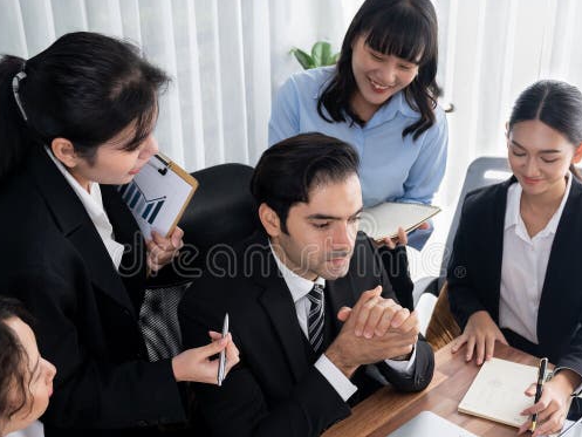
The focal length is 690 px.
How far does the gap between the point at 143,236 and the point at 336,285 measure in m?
0.50

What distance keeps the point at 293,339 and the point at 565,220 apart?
0.88 metres

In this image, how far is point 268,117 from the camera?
347cm

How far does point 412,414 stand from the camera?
1588 millimetres

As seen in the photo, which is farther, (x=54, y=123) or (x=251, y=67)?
(x=251, y=67)

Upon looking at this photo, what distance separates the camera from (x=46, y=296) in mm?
1372

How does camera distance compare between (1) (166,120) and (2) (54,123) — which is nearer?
(2) (54,123)

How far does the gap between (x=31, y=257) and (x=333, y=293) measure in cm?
71

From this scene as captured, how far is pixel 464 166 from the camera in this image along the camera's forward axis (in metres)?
3.46

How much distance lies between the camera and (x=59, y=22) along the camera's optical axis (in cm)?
262

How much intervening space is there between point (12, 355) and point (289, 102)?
59.6 inches

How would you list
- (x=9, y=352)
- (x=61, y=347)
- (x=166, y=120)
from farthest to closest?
(x=166, y=120)
(x=61, y=347)
(x=9, y=352)

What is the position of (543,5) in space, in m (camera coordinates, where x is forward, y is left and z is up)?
(2.90, -1.05, 0.88)

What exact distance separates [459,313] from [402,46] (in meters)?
0.82

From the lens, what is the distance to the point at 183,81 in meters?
3.04

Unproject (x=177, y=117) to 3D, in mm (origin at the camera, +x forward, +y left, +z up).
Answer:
(3043, 497, 440)

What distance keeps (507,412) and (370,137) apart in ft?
3.79

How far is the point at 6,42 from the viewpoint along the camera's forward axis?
8.07ft

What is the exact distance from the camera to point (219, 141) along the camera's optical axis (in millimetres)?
3281

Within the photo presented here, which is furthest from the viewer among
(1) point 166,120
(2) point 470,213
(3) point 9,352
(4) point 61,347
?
(1) point 166,120

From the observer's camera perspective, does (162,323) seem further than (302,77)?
No

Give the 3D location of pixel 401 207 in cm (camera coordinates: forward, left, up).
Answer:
(230, -37, 3)

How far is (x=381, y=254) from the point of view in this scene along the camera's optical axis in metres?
2.04
